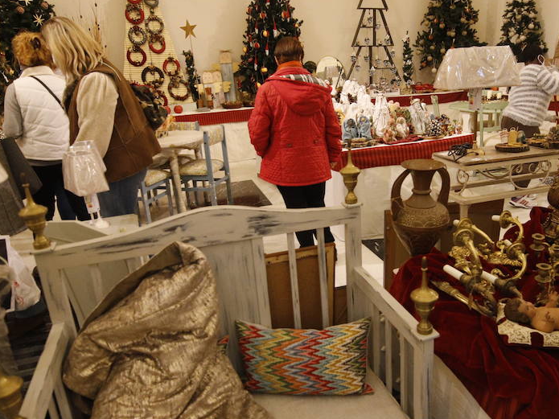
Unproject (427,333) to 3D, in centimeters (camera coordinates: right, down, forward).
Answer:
(44, 36, 144)

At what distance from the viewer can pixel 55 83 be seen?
306 cm

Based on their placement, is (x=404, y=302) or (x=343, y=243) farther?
(x=343, y=243)

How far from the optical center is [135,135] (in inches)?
116

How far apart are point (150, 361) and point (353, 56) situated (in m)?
7.36

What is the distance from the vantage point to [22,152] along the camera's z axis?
10.0 ft

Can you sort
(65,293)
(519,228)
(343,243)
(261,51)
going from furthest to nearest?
(261,51) > (343,243) > (519,228) > (65,293)

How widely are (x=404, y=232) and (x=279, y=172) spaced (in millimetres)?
1099

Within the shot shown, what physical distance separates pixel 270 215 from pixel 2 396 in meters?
0.93

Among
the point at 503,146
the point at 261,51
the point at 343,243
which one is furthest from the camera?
the point at 261,51

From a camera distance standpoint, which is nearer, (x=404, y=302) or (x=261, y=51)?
(x=404, y=302)

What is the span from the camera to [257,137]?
10.2 ft

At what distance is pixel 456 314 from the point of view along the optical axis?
175cm

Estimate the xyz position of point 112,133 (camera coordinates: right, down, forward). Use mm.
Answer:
(-900, -414, 2887)

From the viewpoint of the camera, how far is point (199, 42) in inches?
294

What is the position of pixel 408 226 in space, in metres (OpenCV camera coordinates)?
(0.58, 0.07, 2.19)

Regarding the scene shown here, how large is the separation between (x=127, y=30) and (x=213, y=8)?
4.04ft

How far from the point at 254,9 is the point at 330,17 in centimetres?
157

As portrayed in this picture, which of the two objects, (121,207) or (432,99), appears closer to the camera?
(121,207)

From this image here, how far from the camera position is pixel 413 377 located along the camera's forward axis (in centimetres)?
155

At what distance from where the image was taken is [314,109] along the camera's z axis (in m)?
2.98

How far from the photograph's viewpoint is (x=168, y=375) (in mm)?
1523

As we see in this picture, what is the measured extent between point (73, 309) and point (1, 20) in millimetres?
5500
